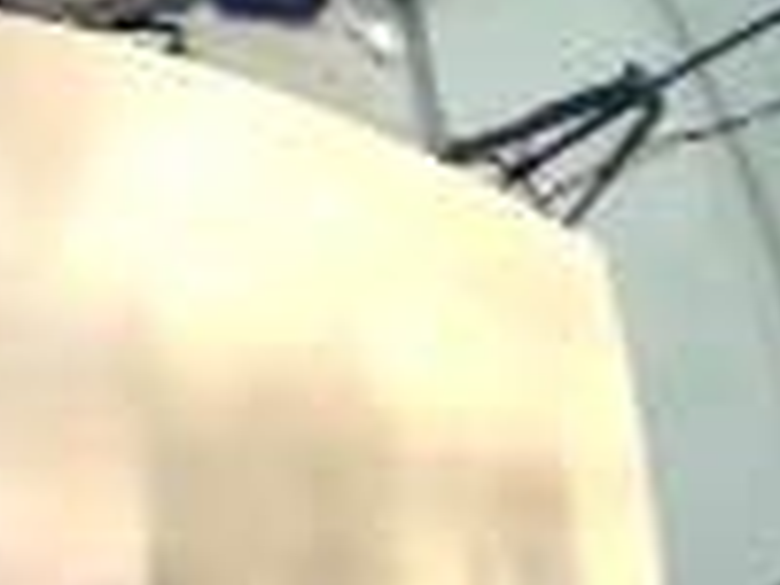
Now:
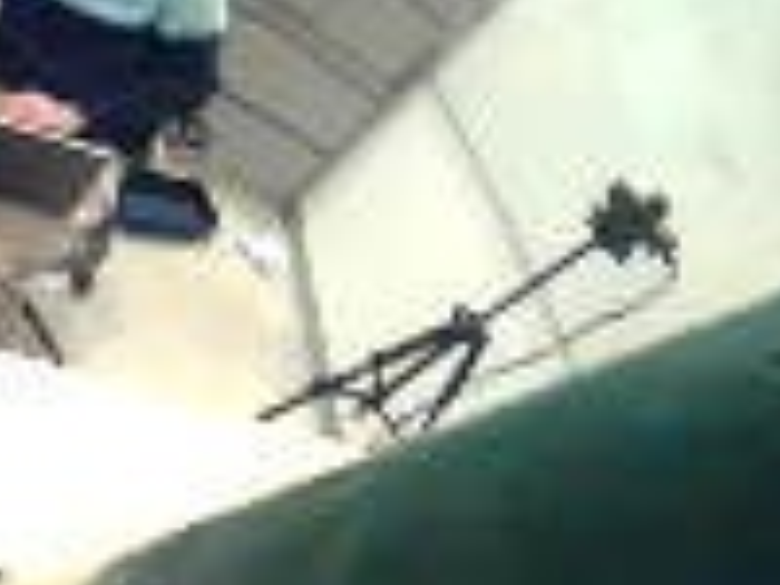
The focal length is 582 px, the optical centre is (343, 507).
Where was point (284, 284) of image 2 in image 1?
[402, 70]
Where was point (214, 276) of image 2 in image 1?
[322, 56]
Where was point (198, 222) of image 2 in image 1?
[304, 0]
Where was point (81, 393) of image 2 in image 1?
[178, 81]
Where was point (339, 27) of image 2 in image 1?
out of view
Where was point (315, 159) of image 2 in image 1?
out of view
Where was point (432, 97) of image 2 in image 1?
out of view
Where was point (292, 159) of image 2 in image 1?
out of view
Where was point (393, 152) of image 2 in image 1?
out of view
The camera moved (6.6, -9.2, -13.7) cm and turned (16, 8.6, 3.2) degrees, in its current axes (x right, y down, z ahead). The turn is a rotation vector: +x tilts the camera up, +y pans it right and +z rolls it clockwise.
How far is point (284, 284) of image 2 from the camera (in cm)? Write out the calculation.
Match in image 1: (402, 70)
Lens distortion: too large to triangulate
Estimated depth ≈ 222.9 cm
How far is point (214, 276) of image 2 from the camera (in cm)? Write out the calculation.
Match in image 1: (322, 56)
Lens distortion: too large to triangulate
Estimated depth ≈ 194.9 cm
